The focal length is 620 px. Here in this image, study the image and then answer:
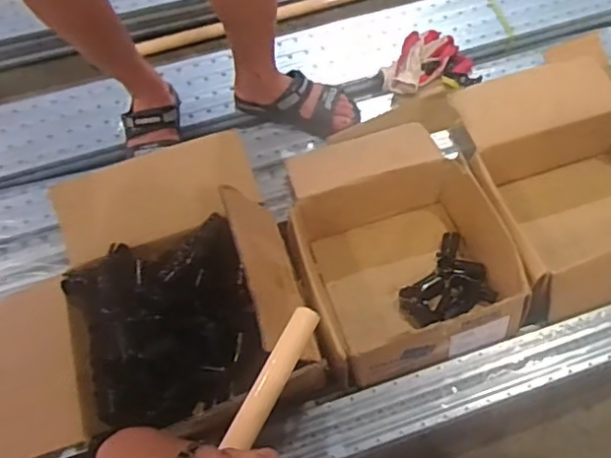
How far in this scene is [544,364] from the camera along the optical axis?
90.9 cm

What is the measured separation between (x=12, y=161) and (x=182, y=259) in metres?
0.47

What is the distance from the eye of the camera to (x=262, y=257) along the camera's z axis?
0.88m

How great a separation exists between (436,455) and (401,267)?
0.33 meters

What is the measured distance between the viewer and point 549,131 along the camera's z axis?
1.06 meters

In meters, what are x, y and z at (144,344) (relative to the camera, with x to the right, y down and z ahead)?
(-0.222, 0.170, 0.936)

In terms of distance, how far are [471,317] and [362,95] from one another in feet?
1.93

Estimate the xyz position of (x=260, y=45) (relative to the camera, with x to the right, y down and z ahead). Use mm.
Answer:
(-66, -319, 1141)

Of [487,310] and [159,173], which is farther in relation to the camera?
[159,173]

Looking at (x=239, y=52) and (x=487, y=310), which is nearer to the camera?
(x=487, y=310)

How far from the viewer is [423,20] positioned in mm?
1332

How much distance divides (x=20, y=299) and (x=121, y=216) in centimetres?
18.3

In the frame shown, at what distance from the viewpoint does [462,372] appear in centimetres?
91.7

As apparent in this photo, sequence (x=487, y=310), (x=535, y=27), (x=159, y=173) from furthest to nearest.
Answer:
(x=535, y=27), (x=159, y=173), (x=487, y=310)

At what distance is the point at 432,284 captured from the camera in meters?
1.02

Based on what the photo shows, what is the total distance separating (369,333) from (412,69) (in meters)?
0.56

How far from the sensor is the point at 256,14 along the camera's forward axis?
108.0cm

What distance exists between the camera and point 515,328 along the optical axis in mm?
932

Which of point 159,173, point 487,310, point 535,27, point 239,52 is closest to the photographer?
point 487,310

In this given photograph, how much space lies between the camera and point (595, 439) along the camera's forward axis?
3.275 feet

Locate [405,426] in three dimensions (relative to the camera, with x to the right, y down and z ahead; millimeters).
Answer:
(155, 300, 903)

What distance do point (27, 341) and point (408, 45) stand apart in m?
0.88
